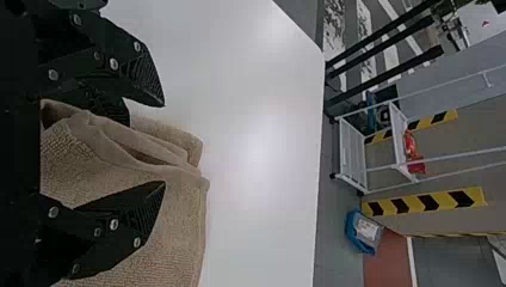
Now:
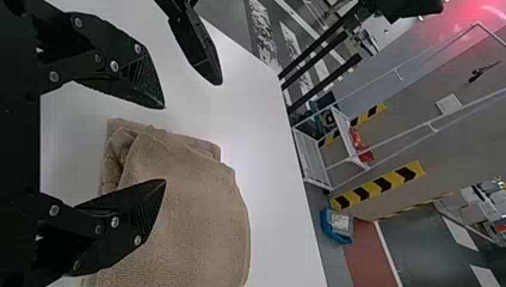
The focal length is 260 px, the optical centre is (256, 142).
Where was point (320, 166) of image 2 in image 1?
[360, 166]
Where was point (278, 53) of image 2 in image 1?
[345, 31]
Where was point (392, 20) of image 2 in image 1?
[499, 10]
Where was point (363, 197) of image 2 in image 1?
[400, 211]
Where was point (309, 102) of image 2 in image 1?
[367, 92]
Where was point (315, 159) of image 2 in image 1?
[357, 157]
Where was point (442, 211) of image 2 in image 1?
[494, 243]
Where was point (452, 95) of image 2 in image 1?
out of view
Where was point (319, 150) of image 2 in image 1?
[364, 147]
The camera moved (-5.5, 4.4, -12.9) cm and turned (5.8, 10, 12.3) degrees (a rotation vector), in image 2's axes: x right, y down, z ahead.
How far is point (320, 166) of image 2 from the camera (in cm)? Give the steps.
In image 1: (360, 166)
Lens distortion: small
With the camera's turn undone = (360, 166) rotated by (-5.8, -10, -12.3) degrees = (317, 174)
Disparity in y = 174 − 166 = 8 px, too small to triangulate
Estimated depth ≈ 241.2 cm
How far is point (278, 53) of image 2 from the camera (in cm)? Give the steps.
In image 1: (345, 31)
Lens distortion: small
With the camera's turn undone = (345, 31) rotated by (-5.8, -10, -12.3) degrees = (274, 54)
Disparity in x = 274 − 278 = -4 px, too small to triangulate
Estimated depth ≈ 346.0 cm
